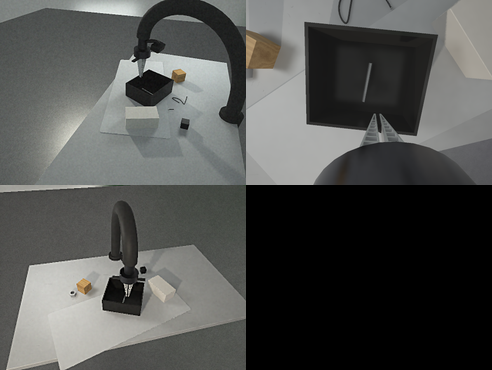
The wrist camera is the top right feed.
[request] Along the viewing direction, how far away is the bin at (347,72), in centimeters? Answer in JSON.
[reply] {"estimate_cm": 23.5}
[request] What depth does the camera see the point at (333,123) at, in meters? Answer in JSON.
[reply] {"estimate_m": 0.185}
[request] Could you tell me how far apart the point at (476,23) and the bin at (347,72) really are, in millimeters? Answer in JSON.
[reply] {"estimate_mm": 215}
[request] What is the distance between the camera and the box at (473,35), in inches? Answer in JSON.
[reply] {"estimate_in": 6.6}
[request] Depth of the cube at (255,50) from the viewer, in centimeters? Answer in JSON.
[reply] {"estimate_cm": 19.0}
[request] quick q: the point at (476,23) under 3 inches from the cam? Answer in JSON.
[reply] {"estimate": false}
